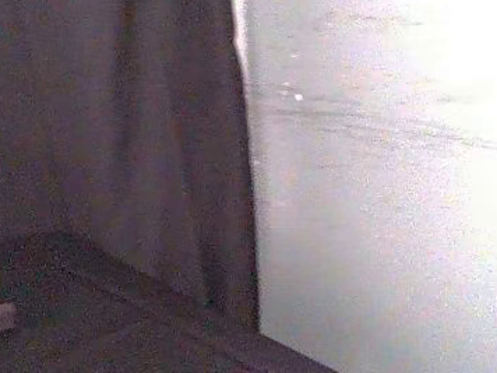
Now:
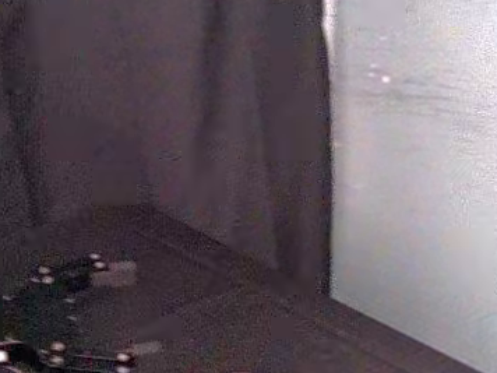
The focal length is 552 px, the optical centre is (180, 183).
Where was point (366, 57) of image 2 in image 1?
[279, 76]
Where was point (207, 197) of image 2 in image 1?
[128, 222]
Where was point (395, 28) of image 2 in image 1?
[304, 46]
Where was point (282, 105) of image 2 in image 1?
[199, 125]
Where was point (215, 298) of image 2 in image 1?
[121, 330]
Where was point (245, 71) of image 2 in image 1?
[159, 93]
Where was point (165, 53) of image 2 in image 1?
[76, 76]
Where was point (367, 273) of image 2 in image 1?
[293, 291]
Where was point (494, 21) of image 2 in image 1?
[394, 38]
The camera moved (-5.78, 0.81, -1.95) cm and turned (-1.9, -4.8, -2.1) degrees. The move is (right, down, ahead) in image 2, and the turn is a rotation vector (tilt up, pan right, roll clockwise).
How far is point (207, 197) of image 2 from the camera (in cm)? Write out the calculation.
In image 1: (128, 222)
Lens distortion: small
Corrected for the turn = (128, 222) rotated by (1.9, 4.8, 2.1) degrees = (173, 202)
Disparity in x = 173 - 207 = -34 px
Pixels from centre = 173 - 180 = -7 px
Depth = (focal length * move right - pixels from centre * move ahead) / disparity = (552 * (-5.78) - (-7) * (-1.95)) / (-34) = (-3190.56 - 13.65) / (-34) = -3204.21 / (-34) = 94.2 cm
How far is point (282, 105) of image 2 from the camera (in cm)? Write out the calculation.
In image 1: (199, 125)
Lens distortion: small
Corrected for the turn = (199, 125) rotated by (1.9, 4.8, 2.1) degrees = (248, 108)
Disparity in x = 248 - 282 = -34 px
Pixels from centre = 248 - 180 = 68 px
Depth = (focal length * move right - pixels from centre * move ahead) / disparity = (552 * (-5.78) - 68 * (-1.95)) / (-34) = (-3190.56 - (-132.6)) / (-34) = -3057.96 / (-34) = 89.9 cm
